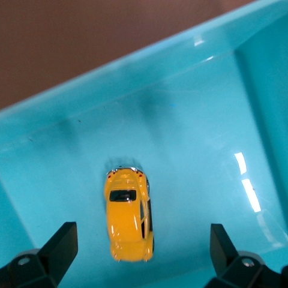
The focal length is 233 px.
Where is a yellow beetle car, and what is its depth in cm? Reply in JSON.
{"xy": [128, 223], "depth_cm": 22.7}
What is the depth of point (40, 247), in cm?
27.5
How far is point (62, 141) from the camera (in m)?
0.25
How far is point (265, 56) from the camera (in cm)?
18.4
